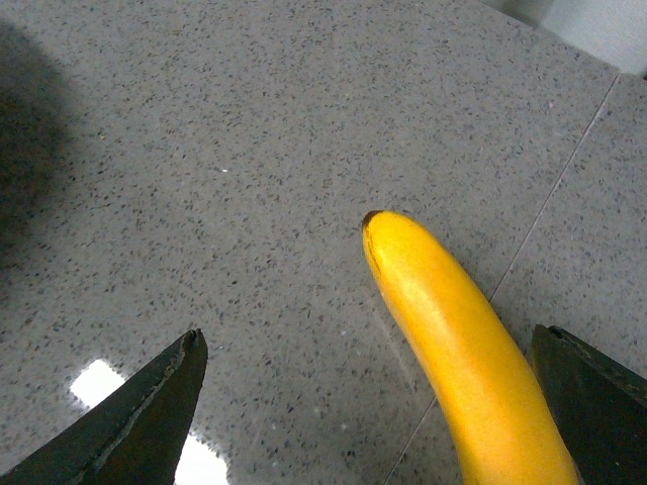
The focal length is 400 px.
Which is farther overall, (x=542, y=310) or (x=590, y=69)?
(x=590, y=69)

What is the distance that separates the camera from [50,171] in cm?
22.4

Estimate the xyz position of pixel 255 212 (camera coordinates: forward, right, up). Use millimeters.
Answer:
(215, -37, 18)

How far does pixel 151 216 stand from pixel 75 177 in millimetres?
53

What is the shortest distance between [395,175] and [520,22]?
0.14 metres

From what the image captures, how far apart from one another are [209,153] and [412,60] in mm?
138

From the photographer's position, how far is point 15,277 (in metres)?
0.20

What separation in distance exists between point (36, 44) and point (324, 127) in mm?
196

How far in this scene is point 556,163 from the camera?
0.23m

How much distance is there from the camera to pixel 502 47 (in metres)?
0.25

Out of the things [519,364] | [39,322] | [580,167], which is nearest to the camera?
[519,364]

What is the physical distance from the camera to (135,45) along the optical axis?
25.6 cm

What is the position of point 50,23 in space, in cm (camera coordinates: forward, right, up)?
(26.3, -18.1, 14.8)

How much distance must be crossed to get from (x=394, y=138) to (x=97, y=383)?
0.649 ft

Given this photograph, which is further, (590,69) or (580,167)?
(590,69)

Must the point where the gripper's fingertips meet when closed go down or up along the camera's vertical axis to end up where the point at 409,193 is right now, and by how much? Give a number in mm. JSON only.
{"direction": "up", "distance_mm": 52}

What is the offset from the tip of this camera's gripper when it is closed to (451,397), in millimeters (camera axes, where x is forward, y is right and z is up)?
(53, 41, -35)

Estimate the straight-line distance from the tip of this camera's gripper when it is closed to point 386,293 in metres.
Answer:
0.08

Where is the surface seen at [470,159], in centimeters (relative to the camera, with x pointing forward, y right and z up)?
(22.6, 8.2, 5.0)

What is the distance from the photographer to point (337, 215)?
214mm

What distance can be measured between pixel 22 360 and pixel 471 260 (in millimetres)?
224

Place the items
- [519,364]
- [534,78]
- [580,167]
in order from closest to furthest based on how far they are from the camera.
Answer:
[519,364] → [580,167] → [534,78]

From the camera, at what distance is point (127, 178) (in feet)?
0.73

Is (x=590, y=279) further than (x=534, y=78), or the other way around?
(x=534, y=78)

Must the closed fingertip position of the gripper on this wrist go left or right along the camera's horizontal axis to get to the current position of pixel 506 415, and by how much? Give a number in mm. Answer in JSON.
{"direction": "right", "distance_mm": 58}

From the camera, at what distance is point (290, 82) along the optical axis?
9.65 inches

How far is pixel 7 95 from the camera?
0.797 ft
